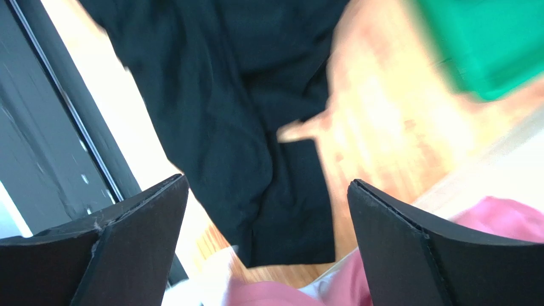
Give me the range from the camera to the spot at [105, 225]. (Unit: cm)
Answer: roughly 8.1 cm
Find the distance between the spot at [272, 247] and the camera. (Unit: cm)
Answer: roughly 37.9 cm
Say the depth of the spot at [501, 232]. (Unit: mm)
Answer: roughly 329 mm
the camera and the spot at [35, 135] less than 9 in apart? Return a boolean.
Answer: false
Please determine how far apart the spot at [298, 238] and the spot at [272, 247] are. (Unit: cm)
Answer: roughly 3.9 cm
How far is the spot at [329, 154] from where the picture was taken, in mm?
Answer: roughly 373 mm
